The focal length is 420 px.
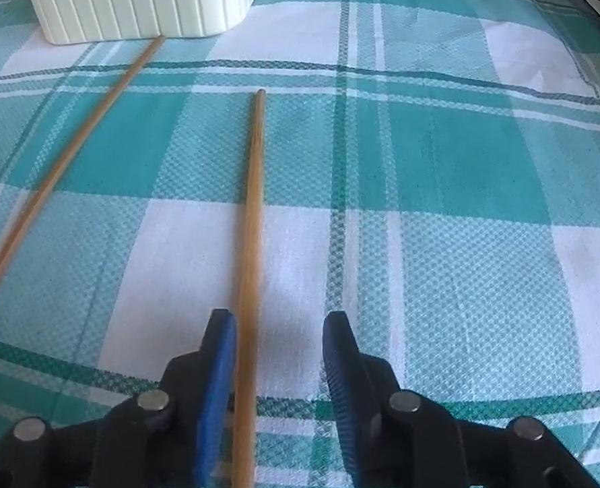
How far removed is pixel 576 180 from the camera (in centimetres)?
17.5

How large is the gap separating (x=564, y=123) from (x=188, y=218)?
0.210 m

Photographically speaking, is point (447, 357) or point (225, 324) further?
point (447, 357)

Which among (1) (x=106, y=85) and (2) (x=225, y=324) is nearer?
(2) (x=225, y=324)

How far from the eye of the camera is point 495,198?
169 millimetres

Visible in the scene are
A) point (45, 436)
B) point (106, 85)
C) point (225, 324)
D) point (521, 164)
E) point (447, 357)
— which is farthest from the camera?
point (106, 85)

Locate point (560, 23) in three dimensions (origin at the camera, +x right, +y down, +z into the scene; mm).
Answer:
(229, -183, 267)

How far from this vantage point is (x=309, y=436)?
4.77 inches

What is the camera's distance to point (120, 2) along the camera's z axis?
0.211 metres

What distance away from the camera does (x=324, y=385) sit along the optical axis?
0.130 meters

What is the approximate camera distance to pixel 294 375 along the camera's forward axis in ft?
0.432

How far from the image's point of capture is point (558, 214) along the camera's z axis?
165 mm

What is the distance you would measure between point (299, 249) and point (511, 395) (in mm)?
97

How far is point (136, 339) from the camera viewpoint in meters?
0.136

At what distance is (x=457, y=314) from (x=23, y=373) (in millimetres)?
162

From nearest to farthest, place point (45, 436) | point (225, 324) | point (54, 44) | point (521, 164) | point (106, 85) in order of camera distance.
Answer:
point (45, 436) < point (225, 324) < point (521, 164) < point (106, 85) < point (54, 44)

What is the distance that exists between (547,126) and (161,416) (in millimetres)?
228

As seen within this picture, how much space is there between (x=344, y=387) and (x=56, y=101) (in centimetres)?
22.1

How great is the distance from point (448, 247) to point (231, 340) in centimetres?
9.2

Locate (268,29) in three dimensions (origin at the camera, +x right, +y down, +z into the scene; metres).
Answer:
(-0.019, -0.135, 0.236)

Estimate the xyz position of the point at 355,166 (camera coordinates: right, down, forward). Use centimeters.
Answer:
(2.4, -3.3, 17.8)

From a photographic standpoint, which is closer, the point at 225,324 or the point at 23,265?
the point at 225,324

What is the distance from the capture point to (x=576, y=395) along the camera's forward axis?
0.123 metres
